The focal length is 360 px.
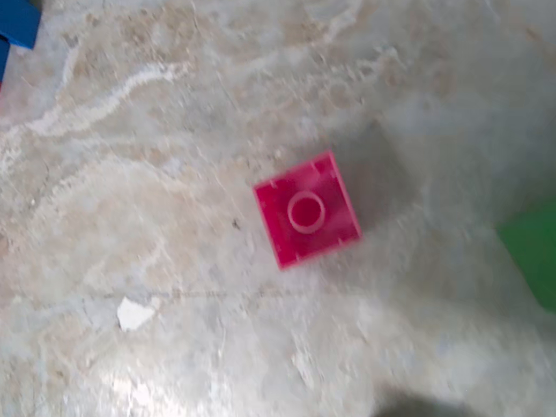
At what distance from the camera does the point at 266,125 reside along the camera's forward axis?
0.538ft

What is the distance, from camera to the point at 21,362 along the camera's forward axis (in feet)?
0.586

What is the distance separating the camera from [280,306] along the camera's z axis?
15.7cm

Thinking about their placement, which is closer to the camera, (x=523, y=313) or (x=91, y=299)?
(x=523, y=313)

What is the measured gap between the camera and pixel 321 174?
0.136m

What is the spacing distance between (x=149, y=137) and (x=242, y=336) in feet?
0.325

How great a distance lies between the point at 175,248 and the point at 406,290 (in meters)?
0.104

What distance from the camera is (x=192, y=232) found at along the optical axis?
0.168 metres

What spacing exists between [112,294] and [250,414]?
0.279 ft

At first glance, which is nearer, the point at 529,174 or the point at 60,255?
the point at 529,174

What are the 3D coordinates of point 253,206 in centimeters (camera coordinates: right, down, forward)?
(-1.1, 0.0, 16.2)

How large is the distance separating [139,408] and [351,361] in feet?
0.340

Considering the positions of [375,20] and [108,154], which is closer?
[375,20]

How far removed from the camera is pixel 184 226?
16.9 centimetres

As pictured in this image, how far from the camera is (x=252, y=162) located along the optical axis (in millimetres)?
164

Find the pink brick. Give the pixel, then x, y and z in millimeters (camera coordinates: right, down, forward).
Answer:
(305, 210), at (10, 1, 133)

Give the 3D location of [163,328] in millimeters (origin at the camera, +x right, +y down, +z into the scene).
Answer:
(-55, 54, 166)

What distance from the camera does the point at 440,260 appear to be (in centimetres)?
14.5
